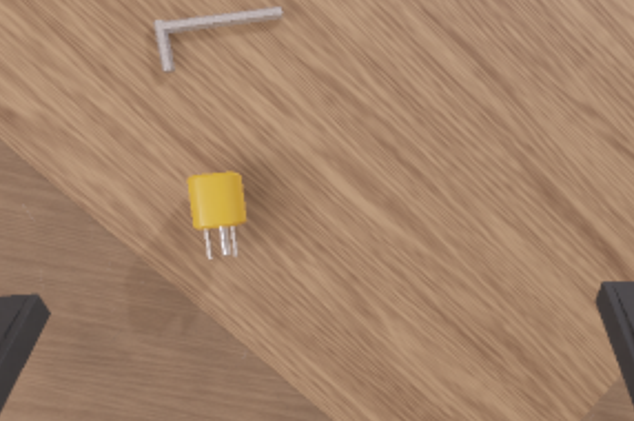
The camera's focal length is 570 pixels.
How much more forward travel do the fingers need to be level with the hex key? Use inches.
9.0
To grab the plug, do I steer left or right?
left
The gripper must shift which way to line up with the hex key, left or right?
left
